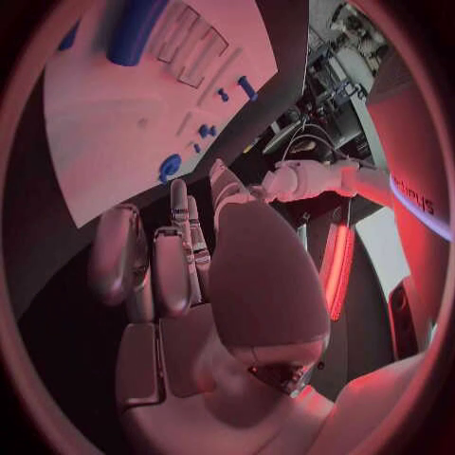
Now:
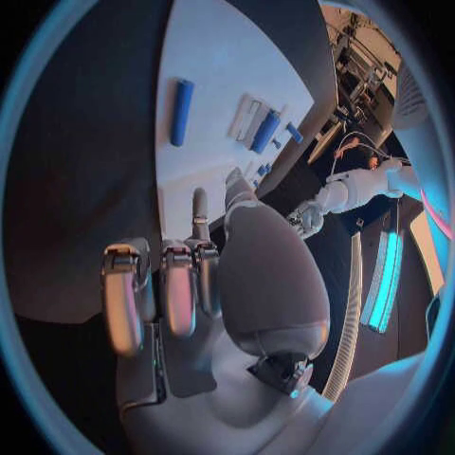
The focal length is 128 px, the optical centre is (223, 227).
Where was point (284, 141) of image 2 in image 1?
[237, 103]
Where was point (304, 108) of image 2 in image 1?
[265, 70]
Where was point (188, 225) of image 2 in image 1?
[101, 186]
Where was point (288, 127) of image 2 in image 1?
[242, 82]
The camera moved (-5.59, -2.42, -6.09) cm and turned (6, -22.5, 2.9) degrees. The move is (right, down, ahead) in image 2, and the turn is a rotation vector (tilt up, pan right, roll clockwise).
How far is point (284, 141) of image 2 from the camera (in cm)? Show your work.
In image 1: (237, 103)
Lens distortion: too large to triangulate
Depth by eye ≈ 31.2 cm
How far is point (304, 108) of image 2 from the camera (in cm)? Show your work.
In image 1: (265, 70)
Lens distortion: too large to triangulate
Depth by eye ≈ 23.3 cm
